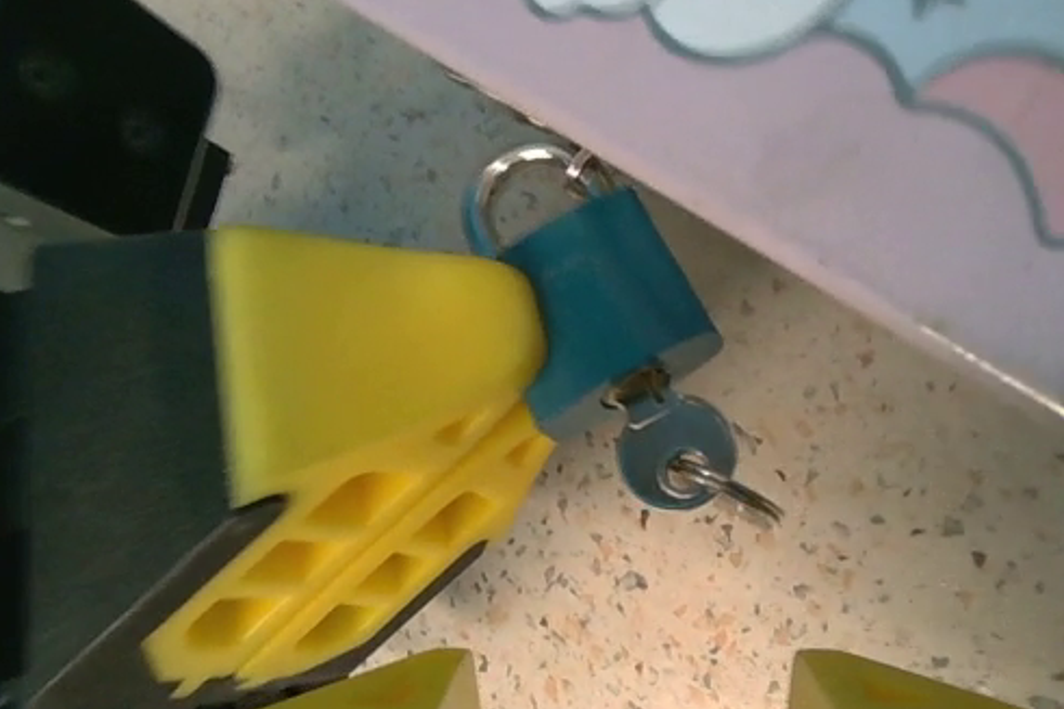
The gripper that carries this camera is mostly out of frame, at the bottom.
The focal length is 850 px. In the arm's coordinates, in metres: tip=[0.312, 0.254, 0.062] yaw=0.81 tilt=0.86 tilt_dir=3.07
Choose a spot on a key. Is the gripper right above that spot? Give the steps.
Key: pixel (672, 452)
Going straight down, the gripper lands at: (831, 637)
Offset right in the picture ≈ 0.001 m
Offset up in the picture ≈ 0.027 m
Picture right, in the arm's axes = (cos(yaw), sin(yaw)) = (cos(0.81), sin(0.81)) = (0.689, 0.724)
Picture up, in the arm's axes = (-sin(yaw), cos(yaw)) = (-0.724, 0.689)
Move = offset right · picture right + offset up · picture up = 0.001 · (0.689, 0.724) + 0.027 · (-0.724, 0.689) = (-0.019, 0.019) m
Target = tip + move = (0.312, 0.254) + (-0.019, 0.019) = (0.293, 0.273) m
Distance to move = √((-0.019)² + 0.019²) = 0.027 m
Lined up (within 0.02 m)? 0.027 ≥ 0.02, so no
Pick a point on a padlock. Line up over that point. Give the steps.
Padlock: pixel (610, 311)
Going straight down, the gripper lands at: (831, 637)
Offset right in the picture ≈ -0.002 m
Offset up in the picture ≈ 0.043 m
Picture right, in the arm's axes = (cos(yaw), sin(yaw)) = (cos(0.81), sin(0.81)) = (0.689, 0.724)
Picture up, in the arm's axes = (-sin(yaw), cos(yaw)) = (-0.724, 0.689)
Move = offset right · picture right + offset up · picture up = -0.002 · (0.689, 0.724) + 0.043 · (-0.724, 0.689) = (-0.033, 0.028) m
Target = tip + move = (0.312, 0.254) + (-0.033, 0.028) = (0.279, 0.282) m
Distance to move = √((-0.033)² + 0.028²) = 0.043 m
Lined up to begin with (within 0.02 m)? 0.043 ≥ 0.02, so no
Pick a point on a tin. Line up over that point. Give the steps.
Tin: pixel (965, 133)
Going straight down, the gripper lands at: (831, 637)
Offset right in the picture ≈ 0.045 m
Offset up in the picture ≈ 0.044 m
Picture right, in the arm's axes = (cos(yaw), sin(yaw)) = (cos(0.81), sin(0.81)) = (0.689, 0.724)
Picture up, in the arm's axes = (-sin(yaw), cos(yaw)) = (-0.724, 0.689)
Move = offset right · picture right + offset up · picture up = 0.045 · (0.689, 0.724) + 0.044 · (-0.724, 0.689) = (-0.001, 0.063) m
Target = tip + move = (0.312, 0.254) + (-0.001, 0.063) = (0.311, 0.317) m
Distance to move = √((-0.001)² + 0.063²) = 0.063 m
Lined up to begin with (within 0.02 m)? 0.063 ≥ 0.02, so no
